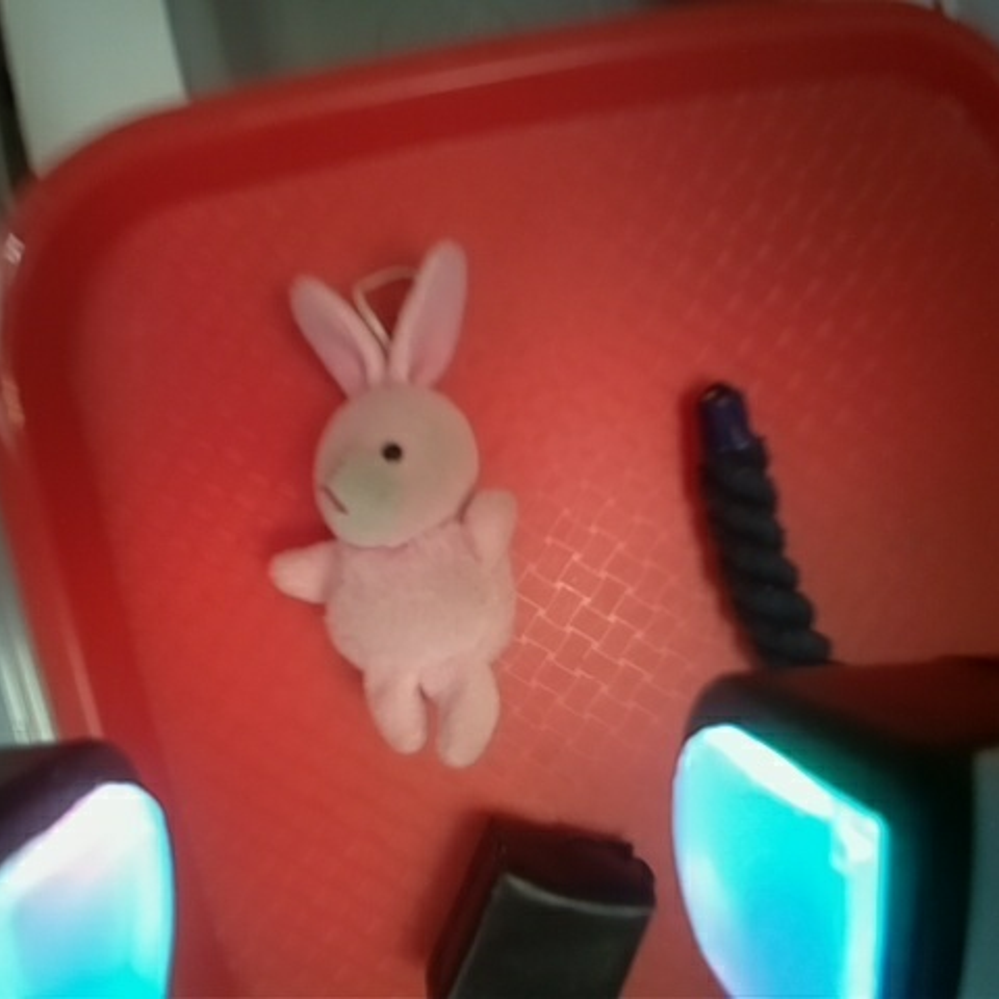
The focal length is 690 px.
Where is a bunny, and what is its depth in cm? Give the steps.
Location: (408, 540)
Opposite edges: (317, 504), (515, 504)
Span in pixels = 515 − 317 = 198 px
Actual span ≈ 4.0 cm
Depth = focal length × actual span ÷ span in pixels = 690 × 4.0 ÷ 198 = 13.9 cm
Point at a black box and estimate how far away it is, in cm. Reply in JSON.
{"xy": [546, 916], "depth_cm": 14.8}
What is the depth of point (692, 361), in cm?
16.6
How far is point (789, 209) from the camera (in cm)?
16.7
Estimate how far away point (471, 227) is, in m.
0.161
